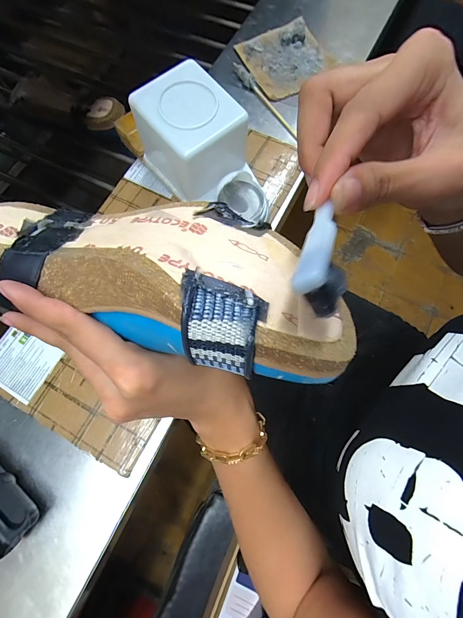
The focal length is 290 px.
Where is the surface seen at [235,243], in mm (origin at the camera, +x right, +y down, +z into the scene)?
(2, -34, 149)

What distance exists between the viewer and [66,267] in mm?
152

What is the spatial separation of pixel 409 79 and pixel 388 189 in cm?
4.5

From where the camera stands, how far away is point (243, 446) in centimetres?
20.5

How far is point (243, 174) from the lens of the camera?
1.187 ft

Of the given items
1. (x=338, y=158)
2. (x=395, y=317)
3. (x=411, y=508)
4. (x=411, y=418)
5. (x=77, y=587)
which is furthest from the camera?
(x=395, y=317)

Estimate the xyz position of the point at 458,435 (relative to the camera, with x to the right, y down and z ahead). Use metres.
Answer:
(0.131, 0.073, 0.165)

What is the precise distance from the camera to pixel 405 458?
175 millimetres

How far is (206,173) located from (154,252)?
267mm

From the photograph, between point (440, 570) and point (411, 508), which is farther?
point (411, 508)

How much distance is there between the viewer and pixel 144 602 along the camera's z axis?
0.848 meters

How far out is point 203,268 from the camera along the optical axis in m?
0.131

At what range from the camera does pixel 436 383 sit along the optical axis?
0.197 metres

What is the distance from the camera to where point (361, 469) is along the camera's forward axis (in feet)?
0.621

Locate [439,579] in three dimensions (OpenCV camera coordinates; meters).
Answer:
(0.093, 0.121, 0.128)

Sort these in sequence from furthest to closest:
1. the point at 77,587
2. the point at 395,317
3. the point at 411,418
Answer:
the point at 395,317 → the point at 77,587 → the point at 411,418

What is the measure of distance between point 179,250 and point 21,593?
41.0 cm

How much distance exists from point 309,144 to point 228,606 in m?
0.641

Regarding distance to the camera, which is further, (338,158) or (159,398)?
(159,398)

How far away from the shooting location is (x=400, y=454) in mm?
178

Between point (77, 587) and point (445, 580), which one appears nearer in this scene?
point (445, 580)

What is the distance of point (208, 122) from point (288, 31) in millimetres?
362

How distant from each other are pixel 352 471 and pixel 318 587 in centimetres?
11.2
